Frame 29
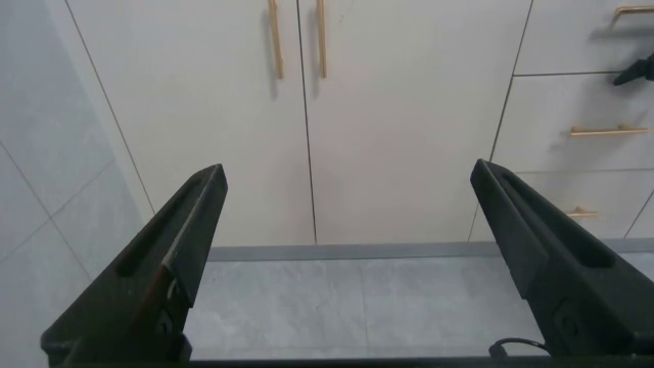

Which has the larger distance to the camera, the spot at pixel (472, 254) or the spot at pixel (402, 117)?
Comparing the spot at pixel (402, 117) and the spot at pixel (472, 254), the more distant object is the spot at pixel (472, 254).

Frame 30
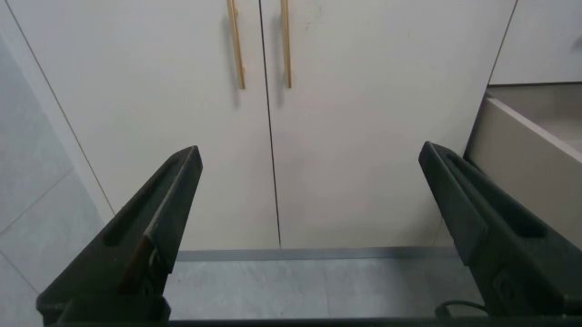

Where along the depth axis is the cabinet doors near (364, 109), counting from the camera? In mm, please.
From where the picture was taken, the cabinet doors near (364, 109) are about 554 millimeters away.

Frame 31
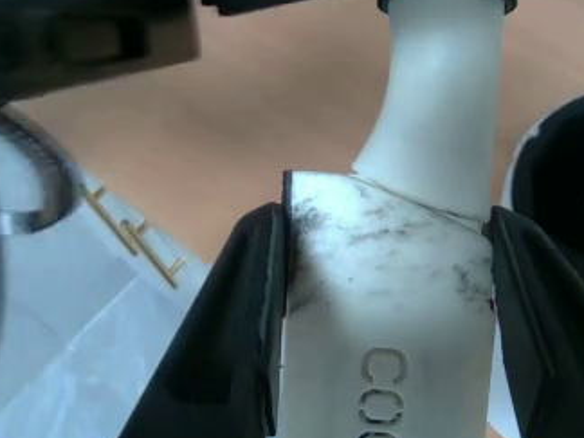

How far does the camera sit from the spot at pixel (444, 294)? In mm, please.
The spot at pixel (444, 294) appears at a camera distance of 133 millimeters.

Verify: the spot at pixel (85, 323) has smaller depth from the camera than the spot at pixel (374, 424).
No

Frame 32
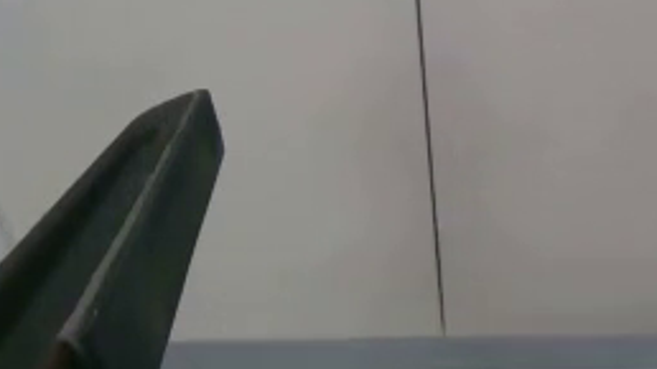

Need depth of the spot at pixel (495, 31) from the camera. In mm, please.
The camera's distance to the spot at pixel (495, 31) comes out to 624 millimeters.

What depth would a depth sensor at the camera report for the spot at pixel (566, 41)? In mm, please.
The spot at pixel (566, 41) has a depth from the camera of 621 millimeters.

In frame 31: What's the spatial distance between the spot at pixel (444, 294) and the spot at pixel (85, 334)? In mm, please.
Straight-line distance, the spot at pixel (444, 294) to the spot at pixel (85, 334): 1408 millimeters.

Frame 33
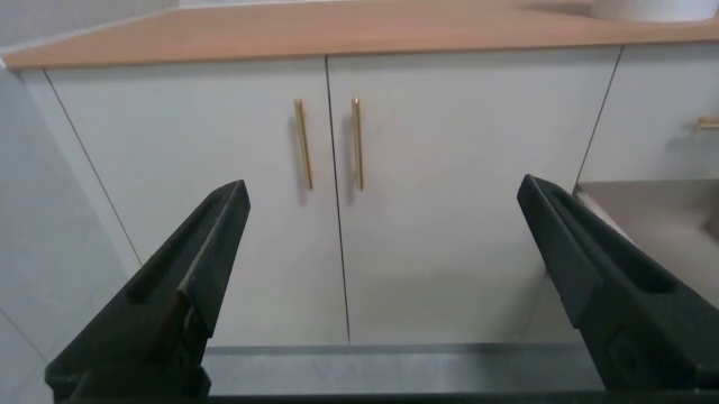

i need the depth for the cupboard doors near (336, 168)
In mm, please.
In camera coordinates, the cupboard doors near (336, 168) have a depth of 581 millimeters.

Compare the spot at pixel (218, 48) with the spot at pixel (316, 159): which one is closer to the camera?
Measured from the camera, the closer of the spot at pixel (218, 48) and the spot at pixel (316, 159) is the spot at pixel (218, 48).

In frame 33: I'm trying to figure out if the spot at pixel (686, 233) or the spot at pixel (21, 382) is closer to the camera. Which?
From the camera's viewpoint, the closer of the spot at pixel (686, 233) and the spot at pixel (21, 382) is the spot at pixel (21, 382).

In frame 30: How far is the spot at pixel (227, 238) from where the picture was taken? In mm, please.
Looking through the camera, the spot at pixel (227, 238) is about 771 millimeters away.

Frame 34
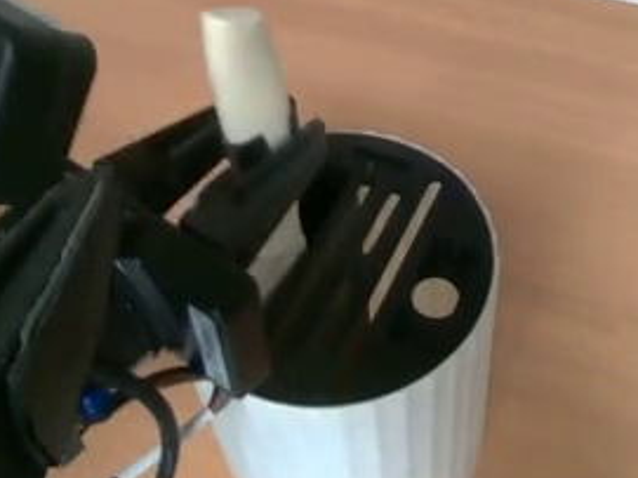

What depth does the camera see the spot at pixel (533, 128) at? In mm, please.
The range from the camera to the spot at pixel (533, 128) is 624 millimeters.

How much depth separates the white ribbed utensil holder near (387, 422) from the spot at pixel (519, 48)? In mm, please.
Taking the white ribbed utensil holder near (387, 422) as the reference, the spot at pixel (519, 48) is farther away by 356 millimeters.

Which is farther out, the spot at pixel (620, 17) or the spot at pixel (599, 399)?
As for the spot at pixel (620, 17) and the spot at pixel (599, 399), the farther away is the spot at pixel (620, 17).

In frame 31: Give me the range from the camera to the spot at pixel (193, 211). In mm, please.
The distance between the lens and the spot at pixel (193, 211) is 549 millimeters.

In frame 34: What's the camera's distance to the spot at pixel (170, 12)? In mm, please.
The estimated depth of the spot at pixel (170, 12) from the camera is 784 millimeters.

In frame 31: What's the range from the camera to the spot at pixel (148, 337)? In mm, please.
In camera coordinates, the spot at pixel (148, 337) has a depth of 1394 millimeters.

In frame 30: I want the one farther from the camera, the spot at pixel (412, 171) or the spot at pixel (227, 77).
Between the spot at pixel (412, 171) and the spot at pixel (227, 77), the greater distance from the camera belongs to the spot at pixel (412, 171).

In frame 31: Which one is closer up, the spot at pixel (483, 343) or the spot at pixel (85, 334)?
Out of the spot at pixel (483, 343) and the spot at pixel (85, 334), closest to the camera is the spot at pixel (483, 343).

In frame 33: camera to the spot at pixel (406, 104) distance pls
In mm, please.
The spot at pixel (406, 104) is at a depth of 518 millimeters.

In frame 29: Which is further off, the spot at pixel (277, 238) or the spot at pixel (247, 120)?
Comparing the spot at pixel (247, 120) and the spot at pixel (277, 238), the more distant object is the spot at pixel (277, 238).

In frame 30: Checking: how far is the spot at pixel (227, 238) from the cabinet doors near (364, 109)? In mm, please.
The segment joining the spot at pixel (227, 238) and the cabinet doors near (364, 109) has a length of 473 millimeters.

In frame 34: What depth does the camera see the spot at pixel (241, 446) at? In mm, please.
The spot at pixel (241, 446) lies at roughly 362 millimeters from the camera.

